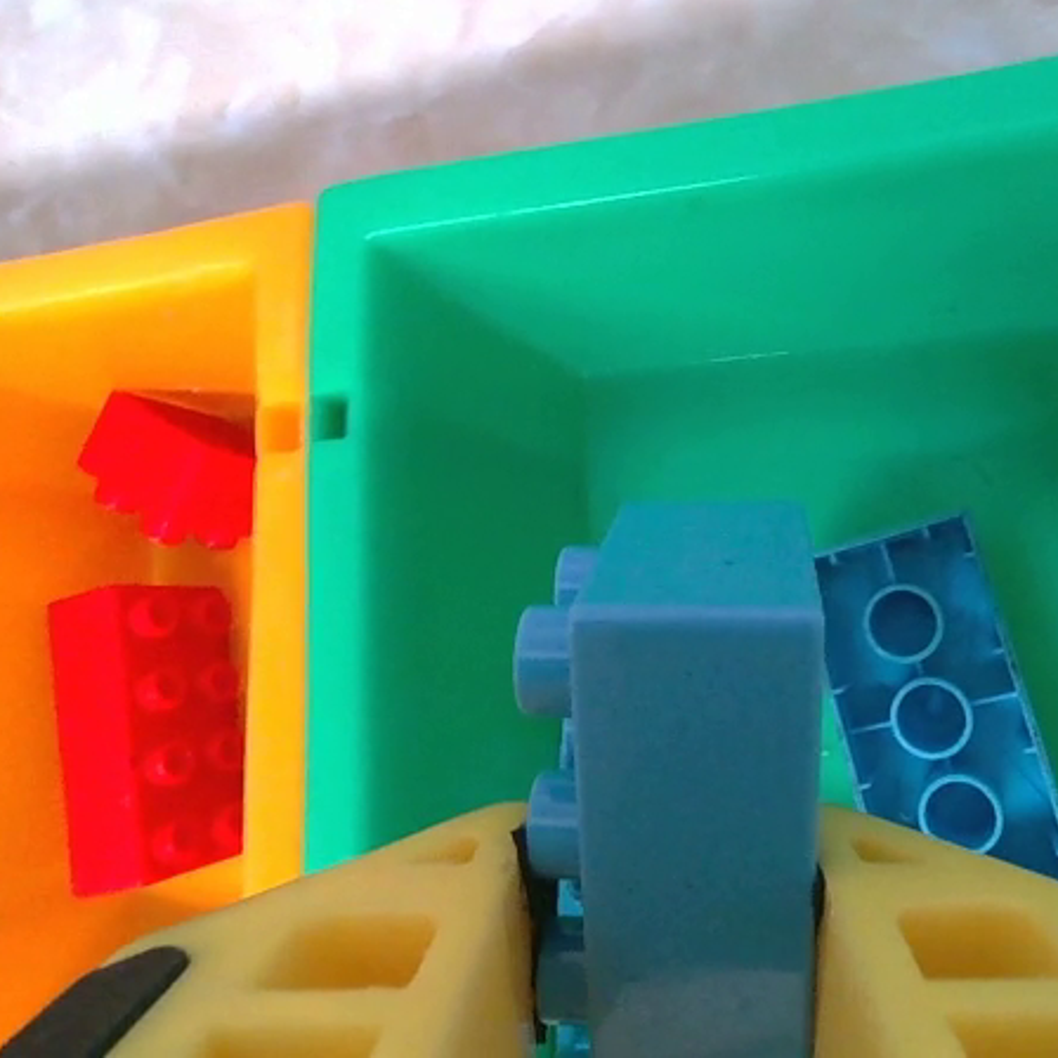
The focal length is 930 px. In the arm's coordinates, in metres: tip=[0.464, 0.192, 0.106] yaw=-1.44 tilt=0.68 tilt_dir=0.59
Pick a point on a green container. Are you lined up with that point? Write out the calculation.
Green container: at (990, 291)
Going straight down, the gripper lands at: (670, 852)
Error right in the picture ≈ 0.033 m
Error up in the picture ≈ 0.077 m
Picture right, in the arm's axes = (cos(yaw), sin(yaw)) = (cos(-1.44), sin(-1.44)) = (0.130, -0.991)
Picture up, in the arm's axes = (-sin(yaw), cos(yaw)) = (0.991, 0.130)
Move = error right × picture right + error up × picture up = 0.033 × (0.130, -0.991) + 0.077 × (0.991, 0.130) = (0.081, -0.023) m
Target = tip + move = (0.464, 0.192) + (0.081, -0.023) = (0.545, 0.169) m
Length of the move = √(0.081² + (-0.023)²) = 0.084 m
Lined up (within 0.02 m)? 0.084 ≥ 0.02, so no
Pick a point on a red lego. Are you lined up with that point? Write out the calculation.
Red lego: at (147, 678)
Going straight down, the gripper lands at: (670, 852)
Error right in the picture ≈ -0.141 m
Error up in the picture ≈ 0.012 m
Picture right, in the arm's axes = (cos(yaw), sin(yaw)) = (cos(-1.44), sin(-1.44)) = (0.130, -0.991)
Picture up, in the arm's axes = (-sin(yaw), cos(yaw)) = (0.991, 0.130)
Move = error right × picture right + error up × picture up = -0.141 × (0.130, -0.991) + 0.012 × (0.991, 0.130) = (-0.006, 0.141) m
Target = tip + move = (0.464, 0.192) + (-0.006, 0.141) = (0.458, 0.333) m
Length of the move = √((-0.006)² + 0.141²) = 0.141 m
Lined up (within 0.02 m)? 0.141 ≥ 0.02, so no
